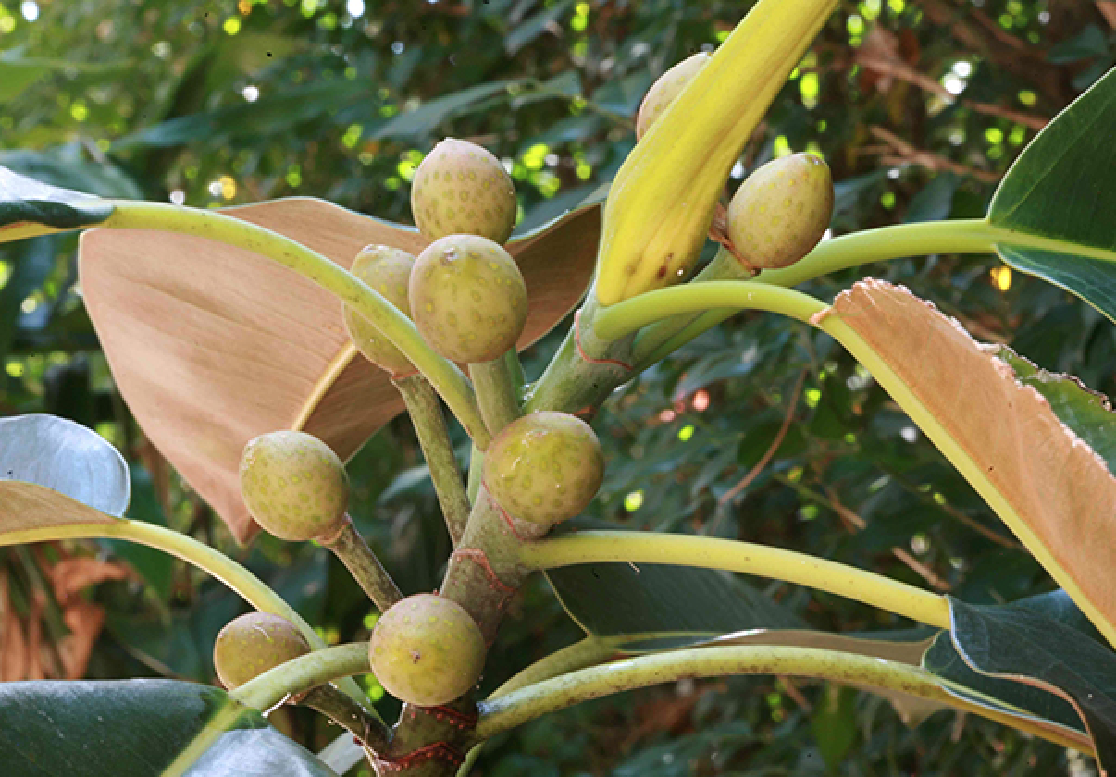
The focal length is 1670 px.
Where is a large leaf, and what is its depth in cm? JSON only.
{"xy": [269, 335], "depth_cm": 36.4}
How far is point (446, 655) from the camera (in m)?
0.26
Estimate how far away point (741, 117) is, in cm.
24.7
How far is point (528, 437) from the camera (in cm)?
25.7
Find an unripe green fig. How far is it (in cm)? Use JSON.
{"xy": [469, 298], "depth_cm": 25.1}
